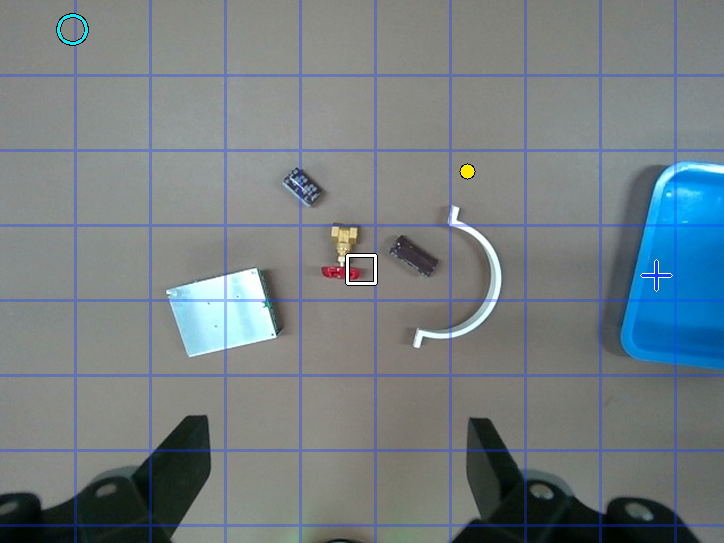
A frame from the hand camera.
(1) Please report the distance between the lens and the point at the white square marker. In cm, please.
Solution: 61.2 cm
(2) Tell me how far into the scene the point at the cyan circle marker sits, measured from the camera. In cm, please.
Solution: 56.7 cm
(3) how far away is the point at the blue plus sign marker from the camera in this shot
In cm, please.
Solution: 59.6 cm
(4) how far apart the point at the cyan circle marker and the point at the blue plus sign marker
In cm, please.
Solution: 84.3 cm
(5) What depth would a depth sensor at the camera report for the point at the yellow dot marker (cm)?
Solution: 58.2 cm
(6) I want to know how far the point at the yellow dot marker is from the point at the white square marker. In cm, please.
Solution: 19.5 cm
